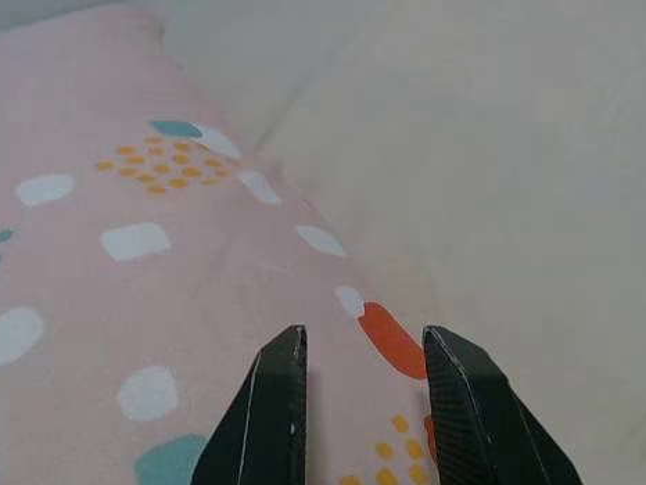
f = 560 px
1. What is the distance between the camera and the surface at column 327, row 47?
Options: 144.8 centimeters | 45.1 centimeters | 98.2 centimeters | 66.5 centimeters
45.1 centimeters
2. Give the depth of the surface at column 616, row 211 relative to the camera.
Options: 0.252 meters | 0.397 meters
0.252 meters
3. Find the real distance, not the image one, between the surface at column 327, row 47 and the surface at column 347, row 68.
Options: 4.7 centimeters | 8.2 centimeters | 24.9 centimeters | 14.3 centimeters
4.7 centimeters
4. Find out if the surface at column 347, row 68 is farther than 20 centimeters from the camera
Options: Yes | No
Yes
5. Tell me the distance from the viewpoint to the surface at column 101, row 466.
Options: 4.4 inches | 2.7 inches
4.4 inches
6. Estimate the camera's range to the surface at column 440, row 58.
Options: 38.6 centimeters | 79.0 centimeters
38.6 centimeters
